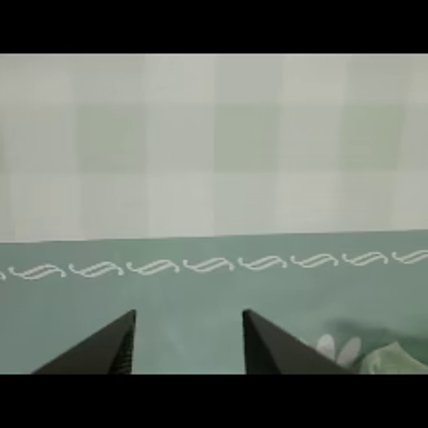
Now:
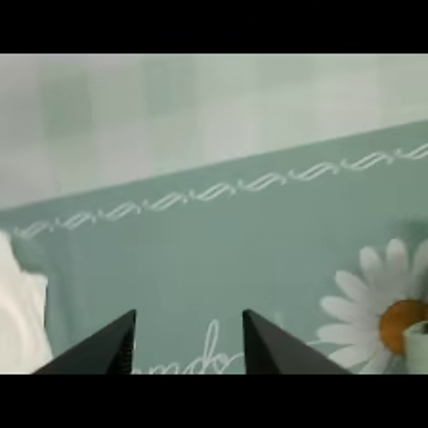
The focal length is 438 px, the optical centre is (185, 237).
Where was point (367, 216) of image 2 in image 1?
[308, 312]
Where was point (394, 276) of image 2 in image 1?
hidden
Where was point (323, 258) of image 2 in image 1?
hidden
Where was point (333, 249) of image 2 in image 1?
hidden
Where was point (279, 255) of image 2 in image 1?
[218, 340]
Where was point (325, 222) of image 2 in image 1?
[269, 313]
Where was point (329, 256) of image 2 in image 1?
hidden
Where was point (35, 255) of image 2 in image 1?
out of view
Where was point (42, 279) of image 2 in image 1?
out of view
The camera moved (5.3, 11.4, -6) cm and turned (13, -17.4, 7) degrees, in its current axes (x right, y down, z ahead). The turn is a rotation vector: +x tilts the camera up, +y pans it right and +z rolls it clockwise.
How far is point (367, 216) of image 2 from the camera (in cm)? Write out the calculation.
Same point in image 1: (308, 312)
Lens distortion: small
Without the rotation = (308, 312) rotated by (-13, 17.4, -7) degrees = (504, 413)
Shift in y = 413 − 216 = 197 px
Pixels from centre = 413 − 237 = 176 px
Depth = (focal length × move down − pixels from centre × move ahead) / shift = (438 × 11.4 − 176 × (-6)) / 197 = (4993.2 − (-1056)) / 197 = 6049.2 / 197 = 30.7 cm
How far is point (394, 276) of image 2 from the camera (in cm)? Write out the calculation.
Same point in image 1: hidden, so can't triangulate
Depth ≈ 30.7 cm
